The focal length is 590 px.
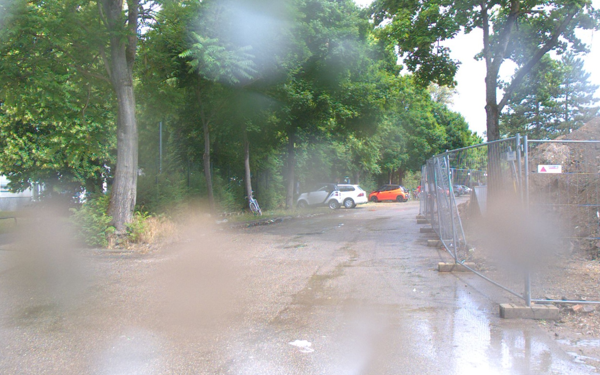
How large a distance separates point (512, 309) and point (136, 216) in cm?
1040

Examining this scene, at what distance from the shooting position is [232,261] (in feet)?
38.9

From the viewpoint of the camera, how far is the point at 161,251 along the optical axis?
1323 cm

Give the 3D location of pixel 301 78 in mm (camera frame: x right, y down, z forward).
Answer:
(76, -5088, 28941)

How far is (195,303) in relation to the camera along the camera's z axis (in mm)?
7798

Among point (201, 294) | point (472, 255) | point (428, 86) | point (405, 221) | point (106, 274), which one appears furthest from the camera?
point (405, 221)

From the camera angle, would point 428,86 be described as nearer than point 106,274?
No

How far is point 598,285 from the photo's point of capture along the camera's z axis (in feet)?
27.6

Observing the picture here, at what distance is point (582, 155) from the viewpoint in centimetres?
2627

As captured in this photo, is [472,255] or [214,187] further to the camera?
[214,187]

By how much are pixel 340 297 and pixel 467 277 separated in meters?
2.53

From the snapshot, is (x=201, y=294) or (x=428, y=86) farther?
(x=428, y=86)

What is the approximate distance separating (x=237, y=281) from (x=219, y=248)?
4.54 metres

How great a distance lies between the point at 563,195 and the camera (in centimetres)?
1761

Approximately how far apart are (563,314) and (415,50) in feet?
32.2

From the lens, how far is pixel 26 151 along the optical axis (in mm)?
27249

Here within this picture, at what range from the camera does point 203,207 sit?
2143 cm

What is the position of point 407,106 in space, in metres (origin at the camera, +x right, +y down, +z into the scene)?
(12.52, -9.00, 68.78)

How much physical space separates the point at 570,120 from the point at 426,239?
60849 millimetres

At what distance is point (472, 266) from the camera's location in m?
10.1

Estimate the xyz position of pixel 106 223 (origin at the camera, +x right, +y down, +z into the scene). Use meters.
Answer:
(-4.36, 0.77, 13.37)

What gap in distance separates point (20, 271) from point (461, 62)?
43.3ft

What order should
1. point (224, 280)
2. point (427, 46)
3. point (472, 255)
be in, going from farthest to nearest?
point (427, 46) → point (472, 255) → point (224, 280)
